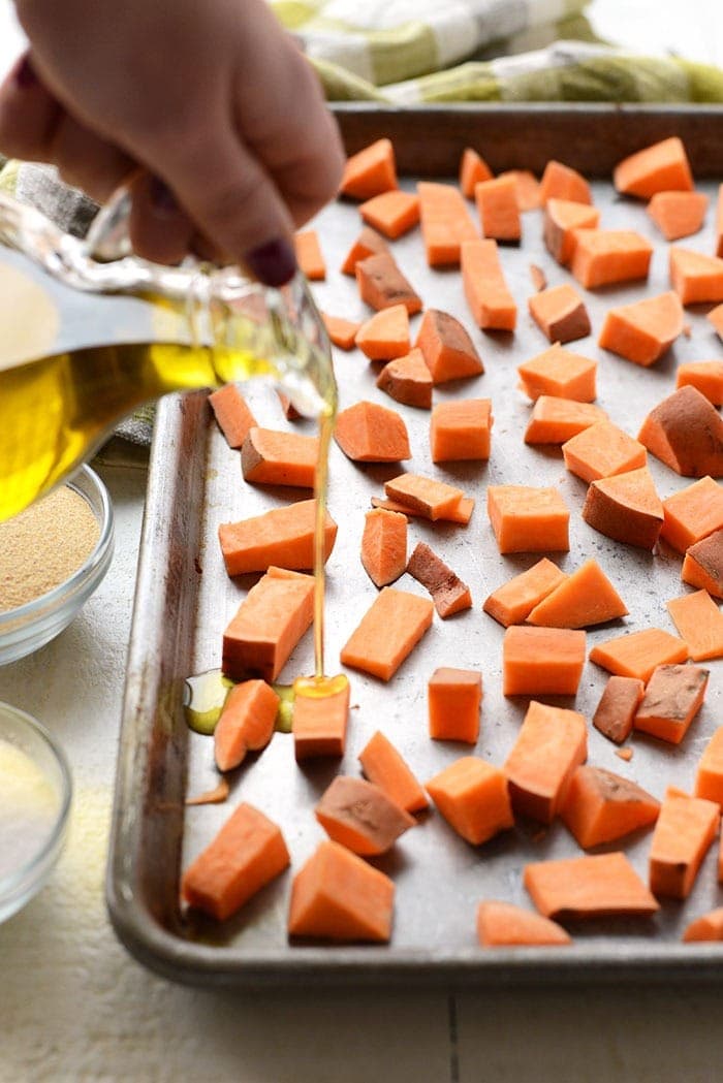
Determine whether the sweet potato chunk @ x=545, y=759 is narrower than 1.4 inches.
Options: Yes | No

Yes

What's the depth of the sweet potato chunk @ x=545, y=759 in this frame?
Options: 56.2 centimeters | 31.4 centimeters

56.2 centimeters

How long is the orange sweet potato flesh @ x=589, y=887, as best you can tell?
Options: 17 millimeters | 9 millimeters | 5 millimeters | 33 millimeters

33 millimeters

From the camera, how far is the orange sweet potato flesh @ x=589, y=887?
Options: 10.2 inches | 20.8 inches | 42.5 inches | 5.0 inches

20.8 inches

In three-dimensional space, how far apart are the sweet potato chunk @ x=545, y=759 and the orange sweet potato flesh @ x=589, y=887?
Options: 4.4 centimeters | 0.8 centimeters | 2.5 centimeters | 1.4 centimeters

4.4 centimeters

